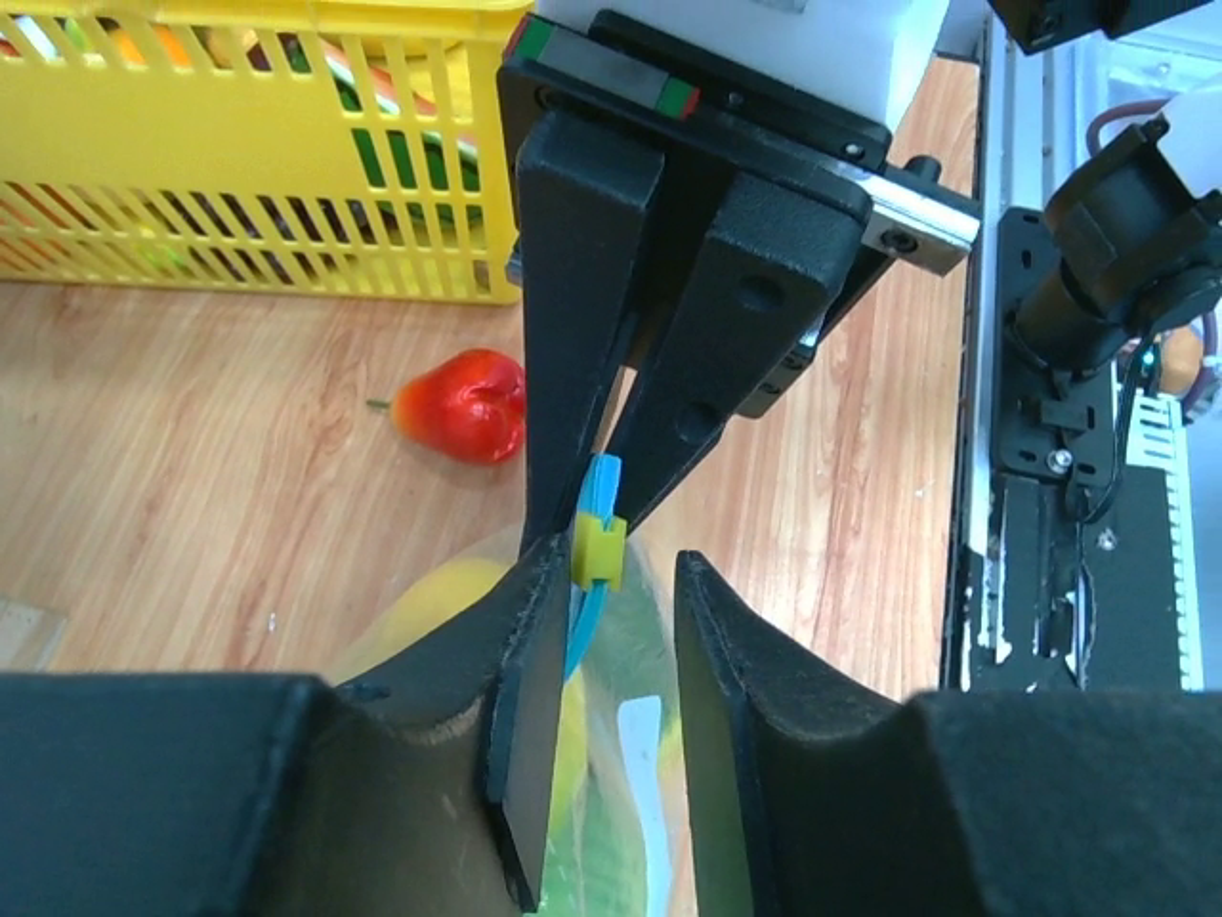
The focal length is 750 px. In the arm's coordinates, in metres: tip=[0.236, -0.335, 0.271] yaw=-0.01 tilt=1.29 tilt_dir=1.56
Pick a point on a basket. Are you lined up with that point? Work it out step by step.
Basket: pixel (287, 144)
Going straight down, the gripper lands at: (619, 702)
Error right in the picture: about -0.153 m
Error up in the picture: about 0.214 m
Picture right, in the arm's axes = (cos(yaw), sin(yaw)) = (cos(-0.01), sin(-0.01)) = (1.000, -0.010)
Picture up, in the arm's axes = (-sin(yaw), cos(yaw)) = (0.010, 1.000)
Move = error right * picture right + error up * picture up = -0.153 * (1.000, -0.010) + 0.214 * (0.010, 1.000) = (-0.151, 0.216) m
Goal = tip + move = (0.236, -0.335) + (-0.151, 0.216) = (0.085, -0.119) m
Length of the move = sqrt((-0.151)^2 + 0.216^2) = 0.264 m
Lined up (within 0.02 m)? 0.264 >= 0.02, so no
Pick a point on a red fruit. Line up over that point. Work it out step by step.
Red fruit: pixel (464, 409)
Going straight down, the gripper lands at: (619, 702)
Error right in the picture: about -0.083 m
Error up in the picture: about 0.136 m
Picture right, in the arm's axes = (cos(yaw), sin(yaw)) = (cos(-0.01), sin(-0.01)) = (1.000, -0.010)
Picture up, in the arm's axes = (-sin(yaw), cos(yaw)) = (0.010, 1.000)
Move = error right * picture right + error up * picture up = -0.083 * (1.000, -0.010) + 0.136 * (0.010, 1.000) = (-0.082, 0.137) m
Goal = tip + move = (0.236, -0.335) + (-0.082, 0.137) = (0.154, -0.198) m
Length of the move = sqrt((-0.082)^2 + 0.137^2) = 0.160 m
Lined up already (within 0.02 m)? 0.160 >= 0.02, so no
